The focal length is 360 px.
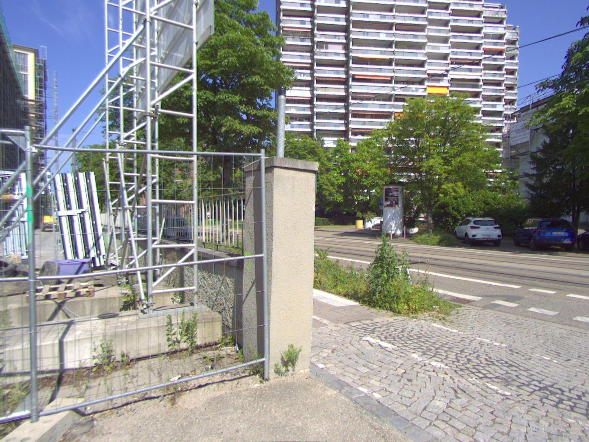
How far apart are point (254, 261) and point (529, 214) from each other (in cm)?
2682

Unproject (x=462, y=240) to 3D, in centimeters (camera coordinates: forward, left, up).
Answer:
(2120, -981, -110)

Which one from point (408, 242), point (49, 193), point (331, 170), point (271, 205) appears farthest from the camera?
point (331, 170)

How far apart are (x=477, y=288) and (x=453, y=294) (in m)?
0.87

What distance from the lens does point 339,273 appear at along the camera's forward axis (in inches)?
342

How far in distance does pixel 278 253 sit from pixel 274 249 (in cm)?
7

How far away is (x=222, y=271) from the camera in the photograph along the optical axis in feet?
14.1

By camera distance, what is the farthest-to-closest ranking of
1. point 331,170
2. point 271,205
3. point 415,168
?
point 331,170 > point 415,168 > point 271,205

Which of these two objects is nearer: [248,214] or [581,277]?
[248,214]

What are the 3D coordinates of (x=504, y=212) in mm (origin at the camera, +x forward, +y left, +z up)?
(26076, -15080, 601)

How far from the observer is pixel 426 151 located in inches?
962

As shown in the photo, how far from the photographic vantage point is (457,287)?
853cm

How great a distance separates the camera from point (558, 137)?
69.7 ft

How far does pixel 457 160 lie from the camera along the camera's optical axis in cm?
2309

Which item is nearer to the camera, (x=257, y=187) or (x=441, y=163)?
(x=257, y=187)

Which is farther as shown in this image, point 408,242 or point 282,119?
point 408,242

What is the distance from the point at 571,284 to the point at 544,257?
633 centimetres

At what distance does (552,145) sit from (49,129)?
2661 cm

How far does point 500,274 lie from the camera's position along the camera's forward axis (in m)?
9.97

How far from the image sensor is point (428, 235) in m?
22.9

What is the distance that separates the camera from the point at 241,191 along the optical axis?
3.61 metres

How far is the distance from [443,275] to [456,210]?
21394 mm

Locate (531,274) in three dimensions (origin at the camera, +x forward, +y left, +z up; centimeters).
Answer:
(983, -641, -140)
